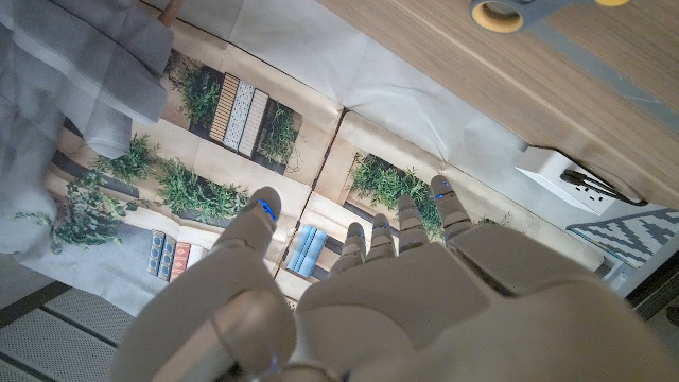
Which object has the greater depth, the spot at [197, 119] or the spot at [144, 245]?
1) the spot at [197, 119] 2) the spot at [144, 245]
2) the spot at [144, 245]
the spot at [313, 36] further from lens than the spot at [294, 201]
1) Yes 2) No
2) No
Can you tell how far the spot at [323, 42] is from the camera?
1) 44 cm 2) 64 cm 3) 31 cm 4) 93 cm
1) 44 cm
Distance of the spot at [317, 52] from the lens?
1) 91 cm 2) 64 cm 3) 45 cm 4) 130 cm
3) 45 cm
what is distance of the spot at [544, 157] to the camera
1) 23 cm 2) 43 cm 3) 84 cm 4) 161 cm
2) 43 cm
